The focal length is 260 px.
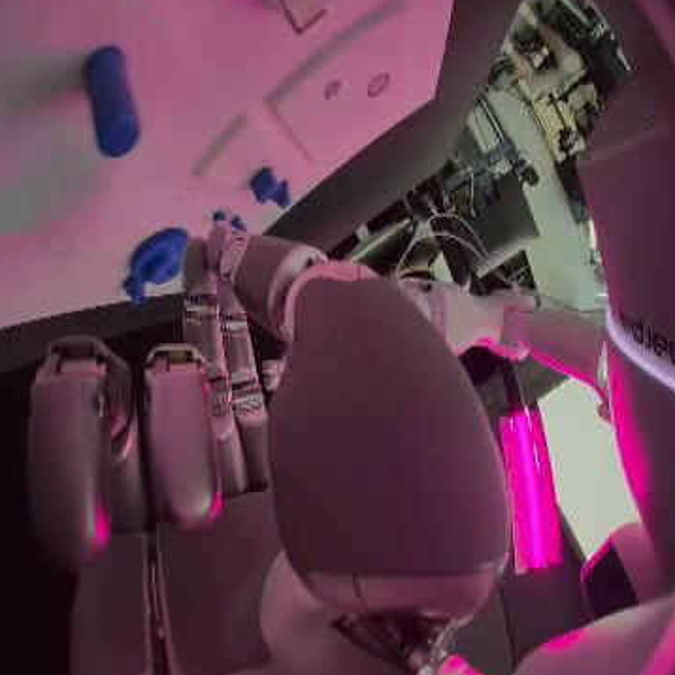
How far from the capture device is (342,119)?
20.1 cm

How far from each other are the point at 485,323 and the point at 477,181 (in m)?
1.21

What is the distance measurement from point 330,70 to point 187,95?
0.319ft

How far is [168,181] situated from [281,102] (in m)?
0.09

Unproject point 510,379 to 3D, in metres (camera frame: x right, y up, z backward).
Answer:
(0.534, -0.100, -0.696)

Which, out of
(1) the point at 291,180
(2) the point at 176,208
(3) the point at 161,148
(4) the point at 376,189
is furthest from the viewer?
(4) the point at 376,189

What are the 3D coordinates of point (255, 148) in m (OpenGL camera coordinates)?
(-0.059, 0.120, -0.170)

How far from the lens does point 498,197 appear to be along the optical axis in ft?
4.11

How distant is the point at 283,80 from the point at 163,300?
25.6 cm

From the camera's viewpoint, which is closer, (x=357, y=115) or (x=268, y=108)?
(x=268, y=108)

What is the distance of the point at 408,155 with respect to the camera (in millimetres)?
403

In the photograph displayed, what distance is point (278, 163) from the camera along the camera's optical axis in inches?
8.12

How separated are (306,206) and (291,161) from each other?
143mm

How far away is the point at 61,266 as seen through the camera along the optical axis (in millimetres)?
104

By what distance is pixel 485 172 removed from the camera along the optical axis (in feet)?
4.10

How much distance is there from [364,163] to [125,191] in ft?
1.02

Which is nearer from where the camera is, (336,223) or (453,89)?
(453,89)

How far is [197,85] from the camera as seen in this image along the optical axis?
0.313 ft

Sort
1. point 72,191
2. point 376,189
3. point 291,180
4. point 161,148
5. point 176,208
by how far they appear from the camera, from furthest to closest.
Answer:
1. point 376,189
2. point 291,180
3. point 176,208
4. point 161,148
5. point 72,191

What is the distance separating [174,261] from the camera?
0.660 ft

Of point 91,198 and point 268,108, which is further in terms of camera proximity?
point 268,108

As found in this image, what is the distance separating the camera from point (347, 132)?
23.0cm

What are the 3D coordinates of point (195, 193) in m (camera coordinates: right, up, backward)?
(-0.110, 0.094, -0.168)
